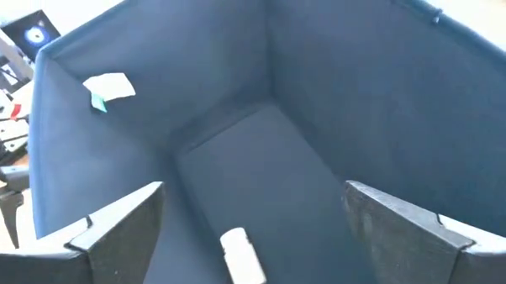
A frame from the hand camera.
- Which is it in the photo: is the small white bottle to the left or to the right of the pale tag?
- Right.
- Picture-wise, is the pale tag up or down from the small white bottle?
- Up.
- would the gripper's fingertips end up short of the pale tag after going 40cm forward? Yes or no?
- No.
